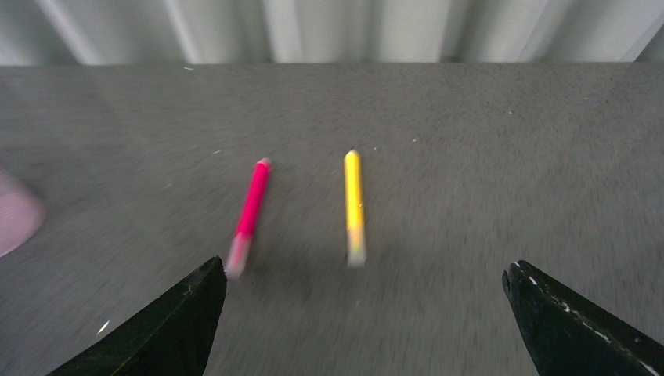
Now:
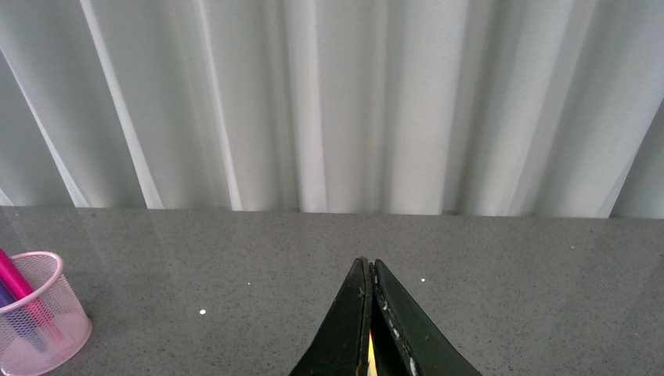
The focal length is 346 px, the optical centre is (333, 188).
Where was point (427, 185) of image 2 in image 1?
[426, 24]
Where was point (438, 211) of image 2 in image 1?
[435, 58]
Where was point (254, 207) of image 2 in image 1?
[216, 58]
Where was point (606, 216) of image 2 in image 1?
[632, 60]
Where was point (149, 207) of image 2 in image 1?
[88, 63]
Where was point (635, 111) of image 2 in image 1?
out of view
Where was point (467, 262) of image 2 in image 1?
[464, 119]
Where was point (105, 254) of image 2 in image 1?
[44, 125]
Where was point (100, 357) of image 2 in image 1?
[60, 240]
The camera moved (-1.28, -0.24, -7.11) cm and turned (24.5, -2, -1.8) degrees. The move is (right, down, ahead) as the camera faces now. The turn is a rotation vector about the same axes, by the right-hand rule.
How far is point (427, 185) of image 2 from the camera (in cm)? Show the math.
In image 1: (426, 24)
Lens distortion: small
Without the rotation = (426, 24) rotated by (-24.5, 2, 1.8) degrees = (432, 185)
Shift in x = 432 - 427 = 5 px, too small to triangulate
Depth by eye: about 58.4 cm
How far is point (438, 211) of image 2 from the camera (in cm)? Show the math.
In image 1: (435, 58)
Lens distortion: small
Without the rotation = (435, 58) rotated by (-24.5, 2, 1.8) degrees = (443, 214)
Shift in x = 443 - 438 = 5 px, too small to triangulate
Depth by eye: about 61.0 cm
